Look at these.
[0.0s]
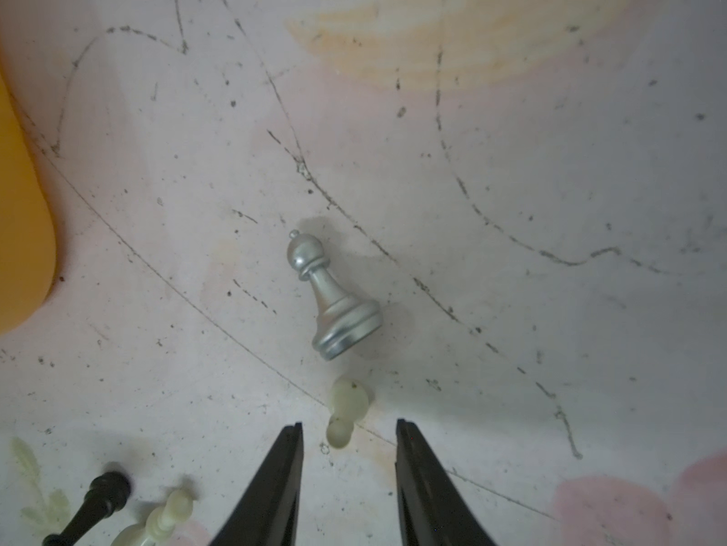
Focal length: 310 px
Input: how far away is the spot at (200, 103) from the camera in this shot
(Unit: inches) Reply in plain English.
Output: 4.3 in, roughly.
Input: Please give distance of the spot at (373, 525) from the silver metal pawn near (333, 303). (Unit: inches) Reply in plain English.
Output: 3.7 in
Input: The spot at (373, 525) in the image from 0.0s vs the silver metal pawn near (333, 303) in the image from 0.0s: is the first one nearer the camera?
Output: no
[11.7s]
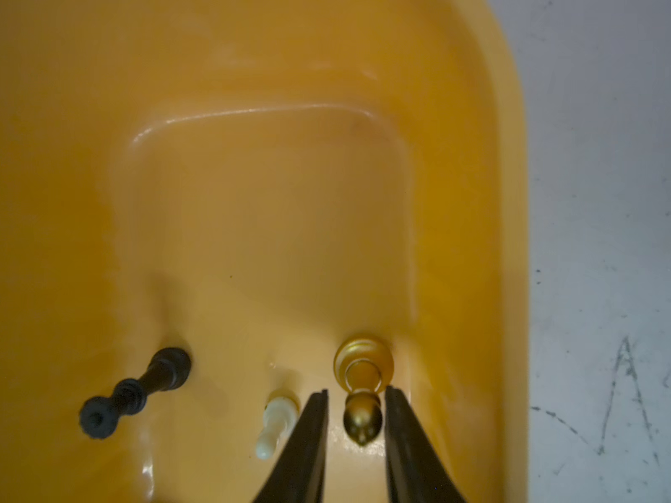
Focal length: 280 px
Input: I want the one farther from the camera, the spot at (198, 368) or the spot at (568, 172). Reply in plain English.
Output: The spot at (198, 368) is further.
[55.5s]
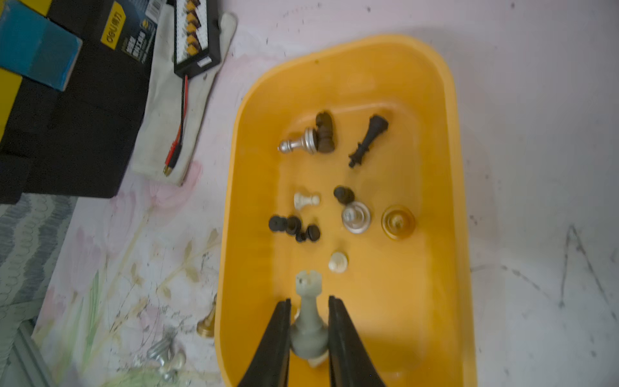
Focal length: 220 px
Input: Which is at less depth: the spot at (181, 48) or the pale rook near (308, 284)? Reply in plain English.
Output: the pale rook near (308, 284)
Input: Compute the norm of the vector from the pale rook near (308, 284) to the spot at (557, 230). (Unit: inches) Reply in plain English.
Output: Just about 7.0 in.
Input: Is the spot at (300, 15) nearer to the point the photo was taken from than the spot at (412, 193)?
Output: no
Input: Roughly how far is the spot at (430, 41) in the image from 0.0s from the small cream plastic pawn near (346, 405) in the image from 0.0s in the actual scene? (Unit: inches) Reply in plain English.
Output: Looks like 4.7 in.
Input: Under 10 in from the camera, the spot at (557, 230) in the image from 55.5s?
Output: yes
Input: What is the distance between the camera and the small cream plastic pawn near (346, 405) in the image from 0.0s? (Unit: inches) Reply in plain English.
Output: The small cream plastic pawn near (346, 405) in the image from 0.0s sits about 4.6 in away.
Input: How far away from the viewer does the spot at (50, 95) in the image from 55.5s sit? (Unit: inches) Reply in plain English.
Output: 10.3 in.
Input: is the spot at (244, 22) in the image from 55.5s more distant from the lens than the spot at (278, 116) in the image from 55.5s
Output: yes
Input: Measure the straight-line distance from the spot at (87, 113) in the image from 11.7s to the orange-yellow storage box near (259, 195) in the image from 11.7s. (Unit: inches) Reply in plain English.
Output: The distance is about 2.7 in.
